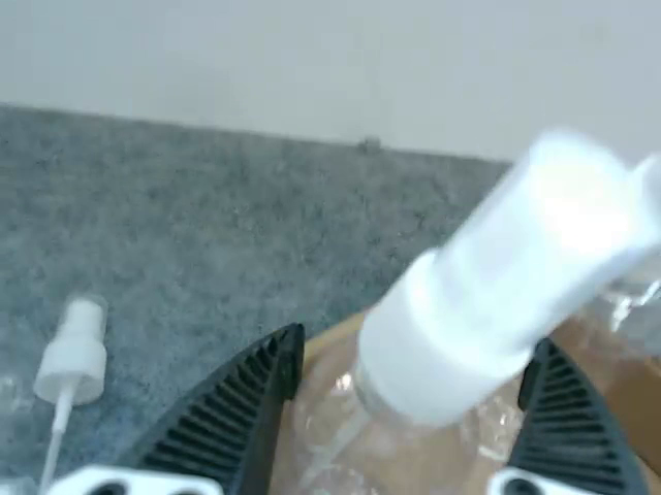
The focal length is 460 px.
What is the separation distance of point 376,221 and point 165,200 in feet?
0.394

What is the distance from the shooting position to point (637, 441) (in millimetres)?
182

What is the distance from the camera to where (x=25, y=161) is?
278 mm

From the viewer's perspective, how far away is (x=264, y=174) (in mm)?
286

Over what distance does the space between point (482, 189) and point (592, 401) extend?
21.5 cm

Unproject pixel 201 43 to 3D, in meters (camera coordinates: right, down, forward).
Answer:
(-0.082, -0.120, 0.275)

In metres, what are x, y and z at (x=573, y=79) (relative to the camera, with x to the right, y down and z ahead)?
(0.134, -0.098, 0.272)

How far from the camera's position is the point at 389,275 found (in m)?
0.240

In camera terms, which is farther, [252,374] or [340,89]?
[340,89]

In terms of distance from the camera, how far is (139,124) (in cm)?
31.2

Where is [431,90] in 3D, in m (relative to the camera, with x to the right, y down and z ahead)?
(0.054, -0.096, 0.284)

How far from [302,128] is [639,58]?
0.201 metres

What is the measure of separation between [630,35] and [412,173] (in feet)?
0.451

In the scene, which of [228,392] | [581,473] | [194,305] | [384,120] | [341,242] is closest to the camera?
[581,473]

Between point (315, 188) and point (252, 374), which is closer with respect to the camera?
point (252, 374)

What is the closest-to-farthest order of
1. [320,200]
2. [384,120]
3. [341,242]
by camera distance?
[341,242] → [320,200] → [384,120]

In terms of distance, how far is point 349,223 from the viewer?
0.263m

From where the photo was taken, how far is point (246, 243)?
9.74 inches

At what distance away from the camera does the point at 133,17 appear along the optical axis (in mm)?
266

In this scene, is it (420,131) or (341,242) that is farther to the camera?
(420,131)

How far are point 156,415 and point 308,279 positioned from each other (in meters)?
0.090

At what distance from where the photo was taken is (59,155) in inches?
11.16

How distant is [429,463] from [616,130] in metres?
0.238
